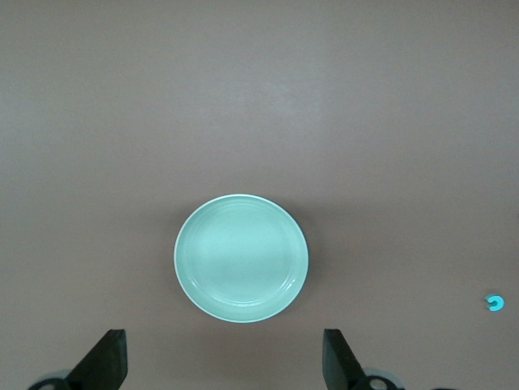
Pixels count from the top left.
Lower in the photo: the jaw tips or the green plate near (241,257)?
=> The jaw tips
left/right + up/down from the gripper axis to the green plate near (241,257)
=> Right 0.001 meters / down 0.040 meters
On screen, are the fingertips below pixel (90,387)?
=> No
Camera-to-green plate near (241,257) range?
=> Around 0.507 meters
